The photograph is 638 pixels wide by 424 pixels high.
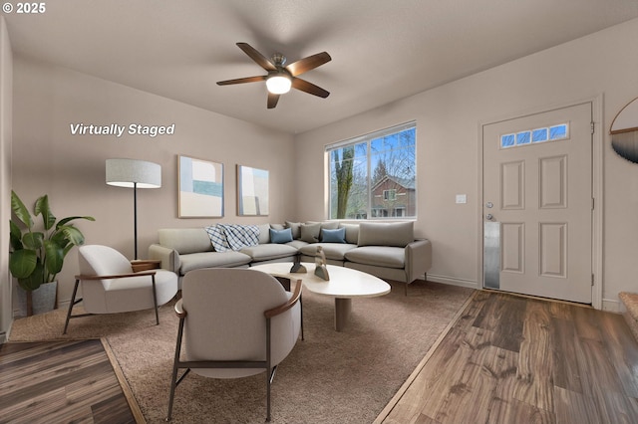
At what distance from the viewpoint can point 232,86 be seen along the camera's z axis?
3287 mm

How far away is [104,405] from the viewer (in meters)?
1.27

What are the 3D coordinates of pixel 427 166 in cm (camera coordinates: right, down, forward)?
(160, -67, 362)

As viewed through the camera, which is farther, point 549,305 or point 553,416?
point 549,305

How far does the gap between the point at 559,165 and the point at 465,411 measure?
110 inches

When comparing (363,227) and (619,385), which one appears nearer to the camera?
(619,385)

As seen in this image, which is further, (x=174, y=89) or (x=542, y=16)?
(x=174, y=89)

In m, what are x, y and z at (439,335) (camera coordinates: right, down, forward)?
(0.97, 1.00, 1.97)

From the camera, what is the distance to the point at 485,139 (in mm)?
3104

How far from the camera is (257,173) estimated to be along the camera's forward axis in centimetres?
471

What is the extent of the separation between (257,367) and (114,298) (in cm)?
169

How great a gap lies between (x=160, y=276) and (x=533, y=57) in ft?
15.2

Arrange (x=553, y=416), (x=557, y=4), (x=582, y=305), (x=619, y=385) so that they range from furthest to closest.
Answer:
(x=582, y=305)
(x=557, y=4)
(x=619, y=385)
(x=553, y=416)

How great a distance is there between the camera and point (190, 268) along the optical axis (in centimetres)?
281

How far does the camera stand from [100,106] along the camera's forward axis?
3062 millimetres

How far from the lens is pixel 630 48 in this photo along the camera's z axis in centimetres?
229

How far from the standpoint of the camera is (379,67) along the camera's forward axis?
290cm

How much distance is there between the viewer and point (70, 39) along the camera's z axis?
7.84 ft

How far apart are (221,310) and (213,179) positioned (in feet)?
11.1

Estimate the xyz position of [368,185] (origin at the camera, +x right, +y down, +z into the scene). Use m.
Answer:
(0.91, -0.49, 4.50)

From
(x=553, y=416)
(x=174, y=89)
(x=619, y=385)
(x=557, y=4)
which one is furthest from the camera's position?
(x=174, y=89)

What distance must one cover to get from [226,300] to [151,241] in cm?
305

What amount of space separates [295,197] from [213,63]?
10.2 feet
